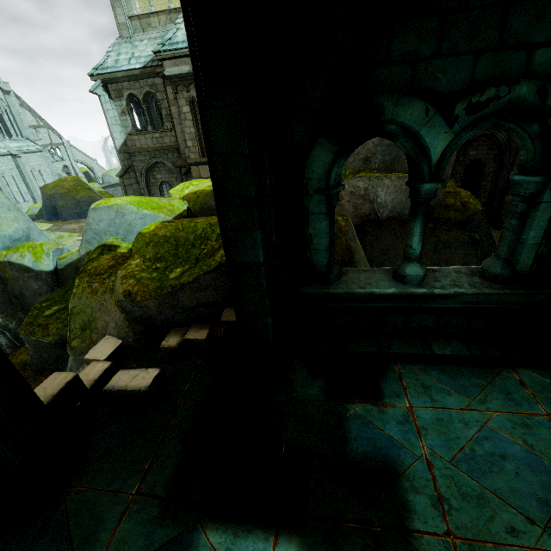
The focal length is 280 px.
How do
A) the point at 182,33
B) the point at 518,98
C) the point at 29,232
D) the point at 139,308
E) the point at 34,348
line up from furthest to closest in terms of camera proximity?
the point at 182,33 > the point at 29,232 > the point at 34,348 > the point at 139,308 > the point at 518,98

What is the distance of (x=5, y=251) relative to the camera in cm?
620

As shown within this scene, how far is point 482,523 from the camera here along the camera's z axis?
2121mm

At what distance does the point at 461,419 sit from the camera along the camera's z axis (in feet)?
9.32

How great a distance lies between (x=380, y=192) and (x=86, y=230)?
315 inches

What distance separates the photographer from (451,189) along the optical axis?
9773 mm

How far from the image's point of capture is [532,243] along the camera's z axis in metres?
2.99

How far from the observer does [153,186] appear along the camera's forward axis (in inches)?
672

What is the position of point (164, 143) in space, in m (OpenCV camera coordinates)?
(-6.21, -7.42, 15.47)

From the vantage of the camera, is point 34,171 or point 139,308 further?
point 34,171

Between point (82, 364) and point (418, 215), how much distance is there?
5274 millimetres

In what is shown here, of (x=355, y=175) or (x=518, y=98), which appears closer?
(x=518, y=98)

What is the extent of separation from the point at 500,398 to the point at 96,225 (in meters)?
7.58

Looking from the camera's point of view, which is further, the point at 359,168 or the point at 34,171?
the point at 34,171

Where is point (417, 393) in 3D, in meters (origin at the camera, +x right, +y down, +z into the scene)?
(1.63, 1.35, 3.14)

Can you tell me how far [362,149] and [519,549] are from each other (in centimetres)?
910

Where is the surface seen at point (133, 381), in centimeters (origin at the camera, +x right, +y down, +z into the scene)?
(-174, 130, 338)

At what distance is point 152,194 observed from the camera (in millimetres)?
17328

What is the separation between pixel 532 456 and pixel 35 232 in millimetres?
10188

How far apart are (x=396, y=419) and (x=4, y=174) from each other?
1701 inches

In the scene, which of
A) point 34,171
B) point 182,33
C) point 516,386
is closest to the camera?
point 516,386

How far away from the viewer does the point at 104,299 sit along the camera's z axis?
4539 mm

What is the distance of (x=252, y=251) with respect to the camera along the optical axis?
9.32ft
